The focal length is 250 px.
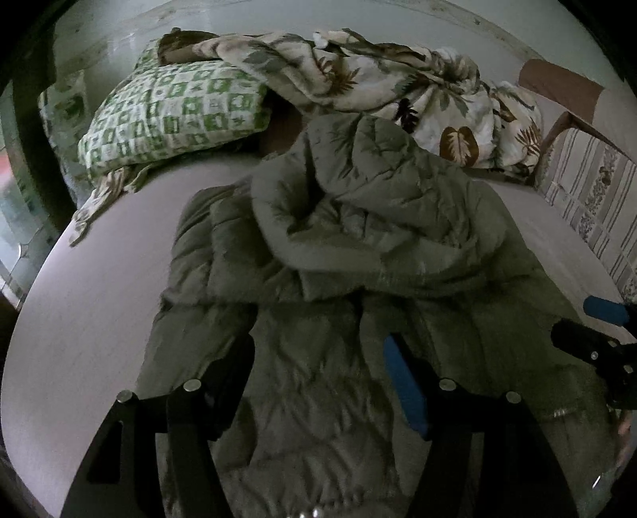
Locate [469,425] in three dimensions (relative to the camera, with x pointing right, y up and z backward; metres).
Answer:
(0.045, -0.046, -0.052)

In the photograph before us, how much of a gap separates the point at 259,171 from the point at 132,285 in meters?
0.218

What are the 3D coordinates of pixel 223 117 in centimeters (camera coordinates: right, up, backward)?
(-17.0, 28.3, -35.6)

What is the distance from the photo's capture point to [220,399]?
0.069m

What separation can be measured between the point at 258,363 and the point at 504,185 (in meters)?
0.746

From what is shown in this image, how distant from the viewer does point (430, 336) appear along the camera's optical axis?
19.6 cm

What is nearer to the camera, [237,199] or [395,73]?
[237,199]

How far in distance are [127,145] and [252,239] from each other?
44.4 cm

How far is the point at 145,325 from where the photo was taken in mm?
217

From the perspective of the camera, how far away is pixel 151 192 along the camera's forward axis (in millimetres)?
398

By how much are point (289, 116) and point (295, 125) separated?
0.026 meters

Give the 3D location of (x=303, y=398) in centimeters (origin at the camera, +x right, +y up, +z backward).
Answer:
(-0.9, -8.6, -15.4)

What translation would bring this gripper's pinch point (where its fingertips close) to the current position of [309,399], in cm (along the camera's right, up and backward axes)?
(-0.5, -5.2, -2.4)

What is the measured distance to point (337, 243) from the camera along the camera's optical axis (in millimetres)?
180

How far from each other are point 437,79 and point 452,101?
7.3 cm

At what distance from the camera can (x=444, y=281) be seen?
0.183 meters

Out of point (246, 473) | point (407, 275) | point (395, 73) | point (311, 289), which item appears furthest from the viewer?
point (395, 73)

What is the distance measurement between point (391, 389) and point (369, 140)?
23.3 cm

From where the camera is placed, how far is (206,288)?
20.0cm

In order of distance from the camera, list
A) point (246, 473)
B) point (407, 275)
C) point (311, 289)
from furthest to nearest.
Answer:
point (311, 289) > point (407, 275) > point (246, 473)

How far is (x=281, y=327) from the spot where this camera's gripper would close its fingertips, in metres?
0.067

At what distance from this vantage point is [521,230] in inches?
14.94

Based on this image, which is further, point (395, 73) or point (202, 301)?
point (395, 73)

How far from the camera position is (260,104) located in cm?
35.3

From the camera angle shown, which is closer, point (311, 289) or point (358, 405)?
point (358, 405)

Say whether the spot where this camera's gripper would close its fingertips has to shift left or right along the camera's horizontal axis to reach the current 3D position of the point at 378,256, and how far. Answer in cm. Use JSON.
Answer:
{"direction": "right", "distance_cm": 4.4}

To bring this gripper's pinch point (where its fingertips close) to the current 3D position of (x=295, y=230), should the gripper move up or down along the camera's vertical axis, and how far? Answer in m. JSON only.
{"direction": "up", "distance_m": 0.068}
